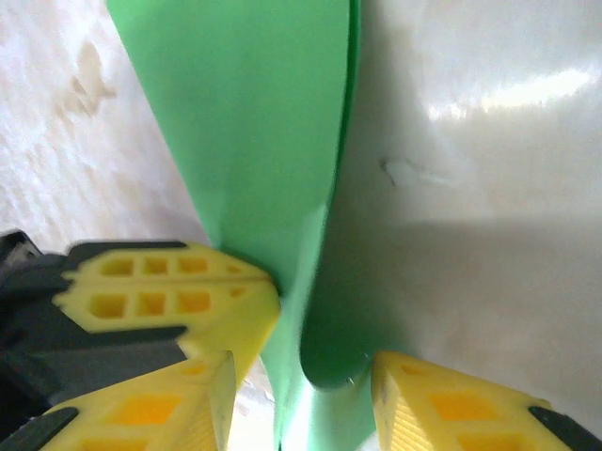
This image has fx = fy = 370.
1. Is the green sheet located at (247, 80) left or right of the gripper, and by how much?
1.6 cm left, more or less.
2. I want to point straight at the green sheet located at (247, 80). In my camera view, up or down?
Up, as the camera sees it.
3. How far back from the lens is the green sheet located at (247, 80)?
I'd estimate 10.9 cm.
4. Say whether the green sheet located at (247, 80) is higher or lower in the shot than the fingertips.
The green sheet located at (247, 80) is higher in the shot.
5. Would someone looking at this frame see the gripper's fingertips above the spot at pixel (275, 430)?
Yes.
